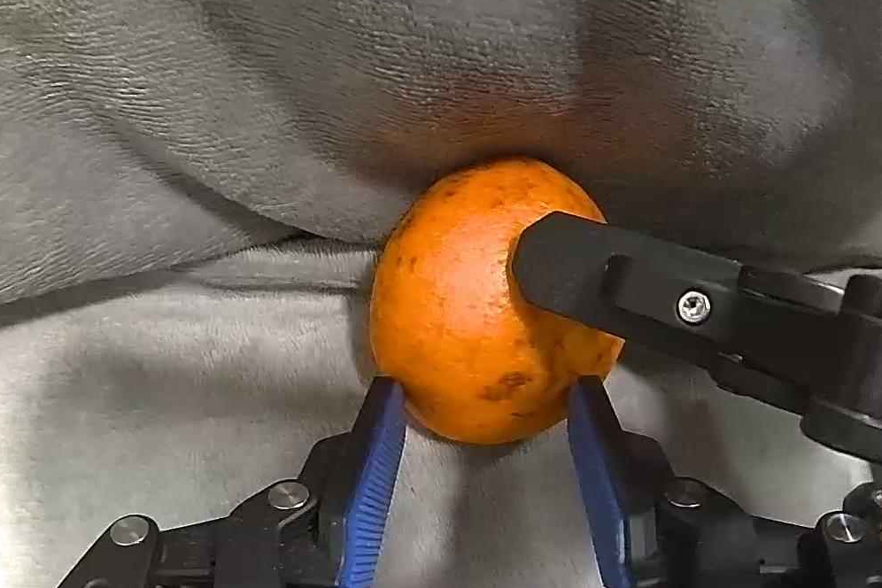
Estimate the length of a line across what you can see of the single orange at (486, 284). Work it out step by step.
Real size ≈ 6.0 cm
Opposite edges: (468, 168), (512, 443)
Size in pixels = √((512 − 468)² + (443 − 168)²) = 278 px
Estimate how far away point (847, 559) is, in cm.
5.5
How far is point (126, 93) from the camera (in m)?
0.083
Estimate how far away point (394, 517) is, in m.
0.111
